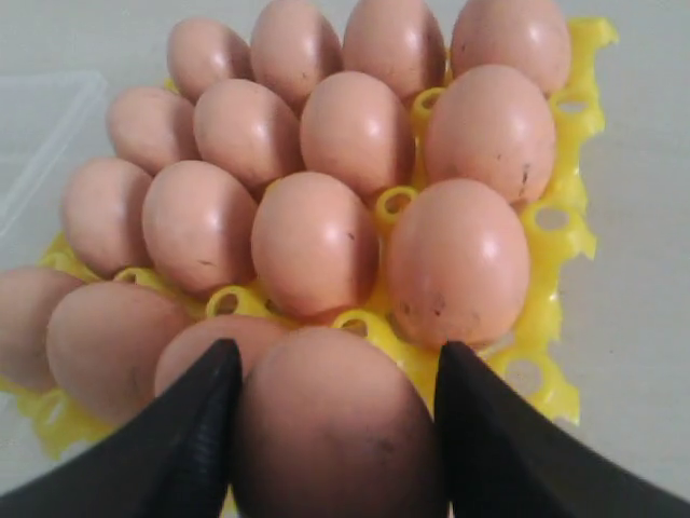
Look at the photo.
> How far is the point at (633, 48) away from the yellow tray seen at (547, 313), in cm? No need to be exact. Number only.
16
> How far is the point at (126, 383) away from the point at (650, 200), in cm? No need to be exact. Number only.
20
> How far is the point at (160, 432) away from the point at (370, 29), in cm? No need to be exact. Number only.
18
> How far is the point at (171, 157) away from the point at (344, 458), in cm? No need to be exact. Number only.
18
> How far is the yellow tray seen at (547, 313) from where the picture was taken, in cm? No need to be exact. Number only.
16
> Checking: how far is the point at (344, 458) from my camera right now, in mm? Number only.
90
